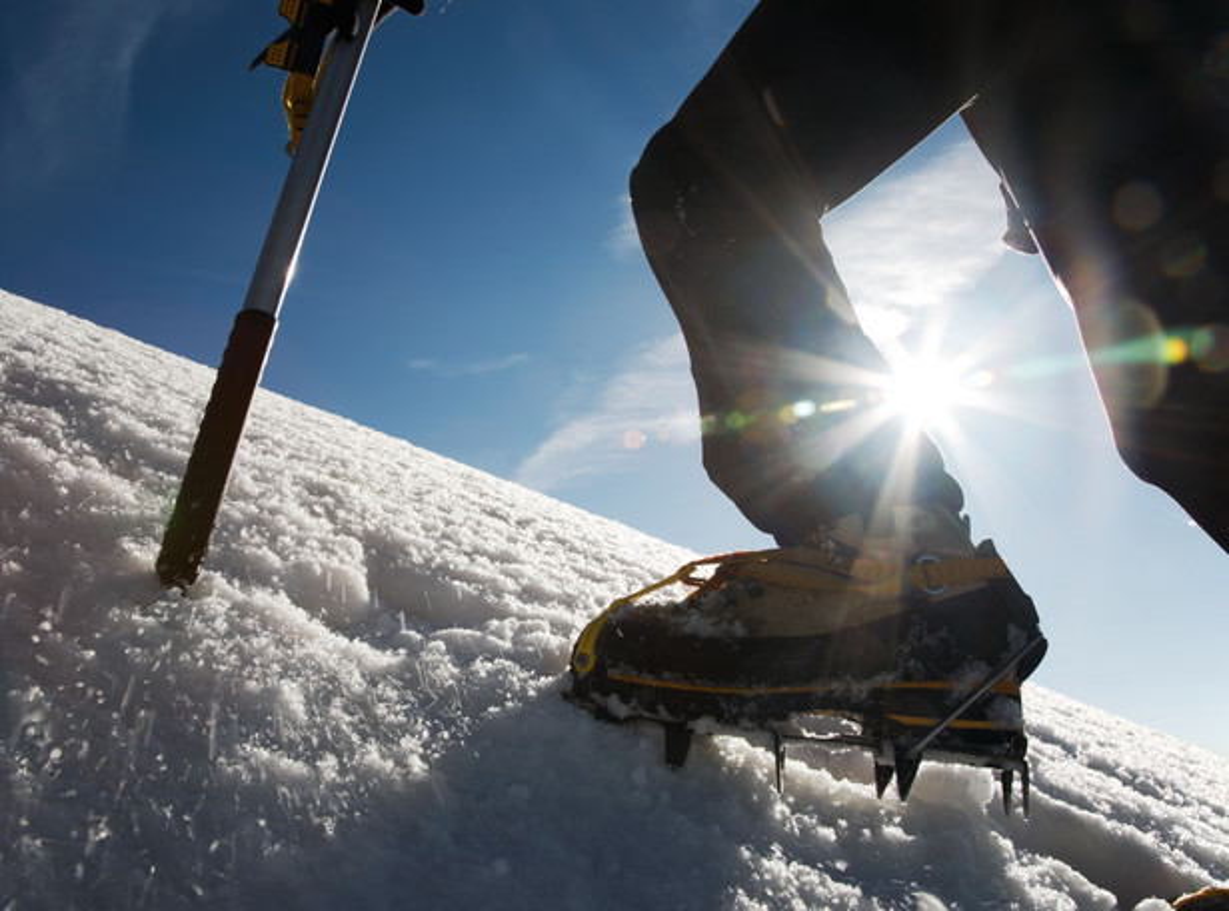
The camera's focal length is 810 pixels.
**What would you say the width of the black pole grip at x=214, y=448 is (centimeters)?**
roughly 2.6cm

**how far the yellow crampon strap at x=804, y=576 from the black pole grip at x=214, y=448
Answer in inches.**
roughly 15.8in

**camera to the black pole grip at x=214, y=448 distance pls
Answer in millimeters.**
roughly 525mm

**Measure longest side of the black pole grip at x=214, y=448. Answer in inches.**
roughly 7.3in

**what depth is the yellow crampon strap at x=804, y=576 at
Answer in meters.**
roughly 0.563m

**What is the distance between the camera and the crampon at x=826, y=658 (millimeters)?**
roughly 539mm

